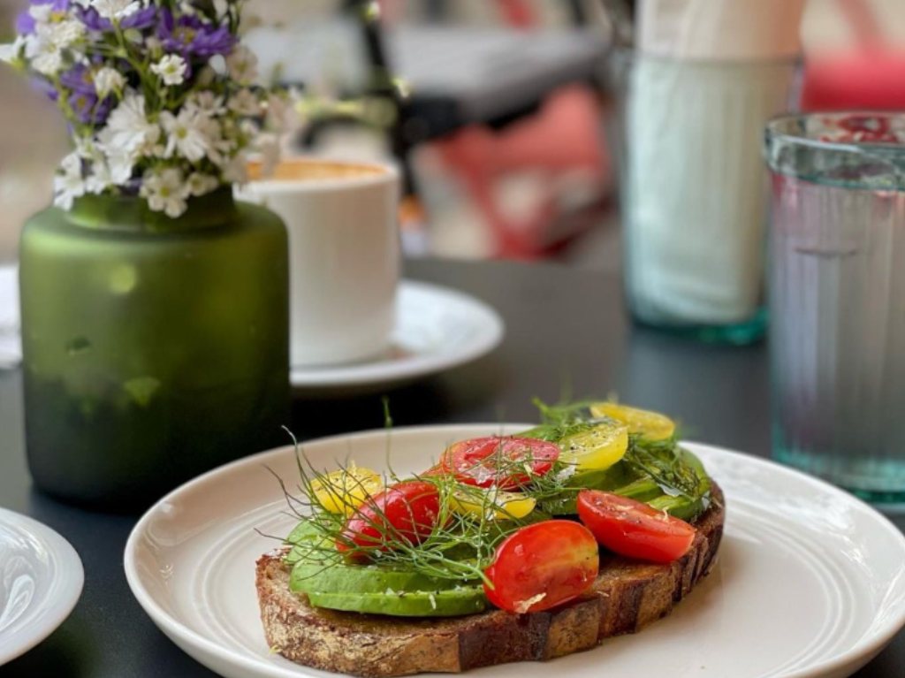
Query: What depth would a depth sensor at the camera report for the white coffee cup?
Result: ~920 mm
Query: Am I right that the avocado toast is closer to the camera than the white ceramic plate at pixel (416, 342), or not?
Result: yes
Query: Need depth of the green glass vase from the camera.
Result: ~749 mm
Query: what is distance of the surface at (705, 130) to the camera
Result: ~980 mm
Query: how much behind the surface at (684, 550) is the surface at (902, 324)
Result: ~120 mm
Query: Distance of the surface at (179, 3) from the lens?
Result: ~735 mm
